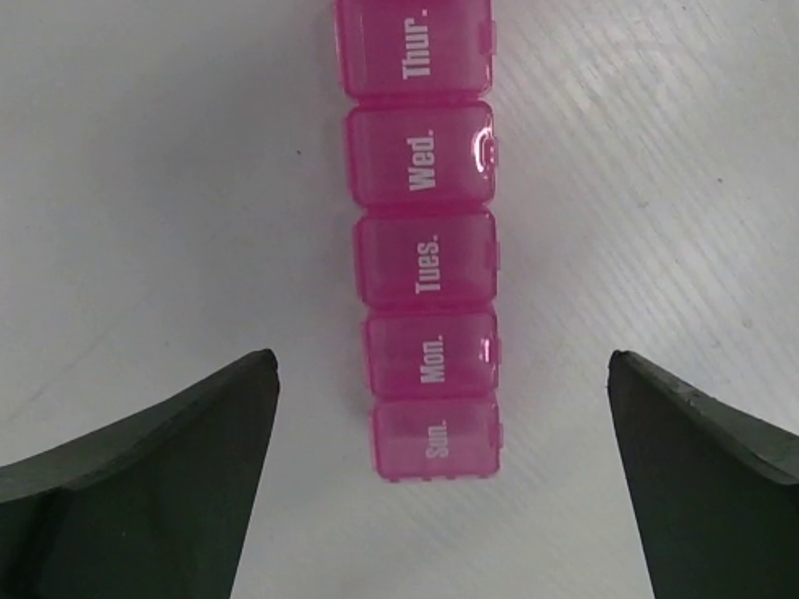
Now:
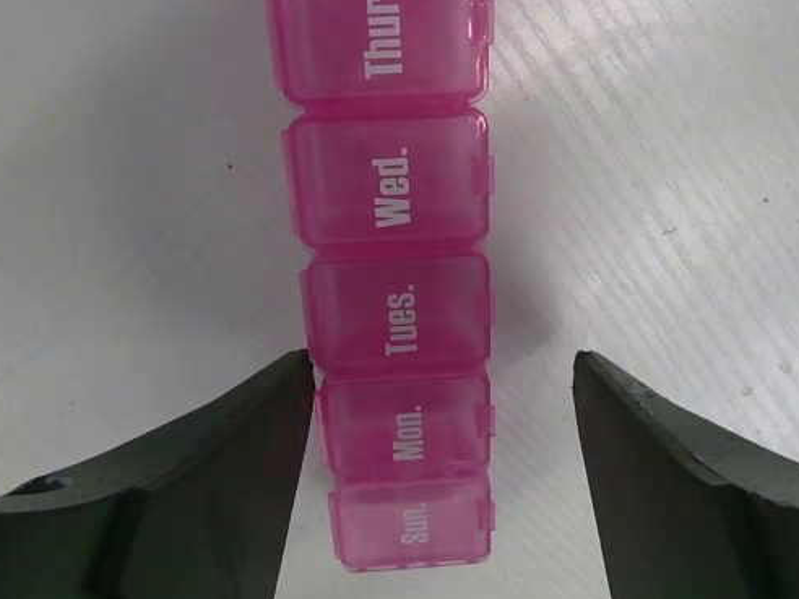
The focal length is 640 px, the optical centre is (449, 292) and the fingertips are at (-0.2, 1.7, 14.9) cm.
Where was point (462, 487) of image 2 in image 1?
[475, 408]
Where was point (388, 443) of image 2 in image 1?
[417, 367]
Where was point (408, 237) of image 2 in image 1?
[433, 199]
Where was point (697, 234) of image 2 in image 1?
[665, 208]
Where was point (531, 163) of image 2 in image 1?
[530, 148]
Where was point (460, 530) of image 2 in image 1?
[474, 447]
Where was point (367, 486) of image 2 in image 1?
[399, 405]
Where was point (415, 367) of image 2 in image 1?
[438, 303]
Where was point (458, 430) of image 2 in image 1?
[472, 358]
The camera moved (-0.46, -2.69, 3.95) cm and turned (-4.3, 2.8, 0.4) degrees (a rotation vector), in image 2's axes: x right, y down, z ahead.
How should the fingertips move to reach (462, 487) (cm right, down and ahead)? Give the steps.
In image 1: (475, 408)
Lens distortion: small
With the camera's turn undone = (475, 408) rotated by (4.3, -2.8, -0.4) degrees = (444, 359)
Shift in y = 359 − 487 = -128 px
Pixels from centre = 359 − 292 = 67 px
Depth = (focal length × move down − pixels from centre × move ahead) / shift = (640 × (-2.69) − 67 × 3.95) / (-128) = (-1721.6 − 264.65) / (-128) = -1986.25 / (-128) = 15.5 cm
Right of the camera = (x − centre x) × depth / focal length = (462 − 449) × 15.5 / 640 = 0.3 cm
Down from the camera = (y − centre y) × depth / focal length = (487 − 292) × 15.5 / 640 = 4.7 cm
Offset = (right, down, depth) − fingertips = (0.3, 4.7, 15.5) − (-0.2, 1.7, 14.9) = (0.5, 3.0, 0.6) cm
Between the fingers? no
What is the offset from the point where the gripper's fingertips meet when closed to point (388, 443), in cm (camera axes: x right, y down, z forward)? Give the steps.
In image 1: (417, 367)
Lens distortion: small
With the camera's turn undone = (417, 367) rotated by (4.3, -2.8, -0.4) degrees = (386, 319)
Shift in y = 319 − 443 = -124 px
Pixels from centre = 319 − 292 = 27 px
Depth = (focal length × move down − pixels from centre × move ahead) / shift = (640 × (-2.69) − 27 × 3.95) / (-124) = (-1721.6 − 106.65) / (-124) = -1828.25 / (-124) = 14.7 cm
Right of the camera = (x − centre x) × depth / focal length = (388 − 449) × 14.7 / 640 = -1.4 cm
Down from the camera = (y − centre y) × depth / focal length = (443 − 292) × 14.7 / 640 = 3.5 cm
Offset = (right, down, depth) − fingertips = (-1.4, 3.5, 14.7) − (-0.2, 1.7, 14.9) = (-1.2, 1.8, -0.2) cm
Between the fingers? maybe
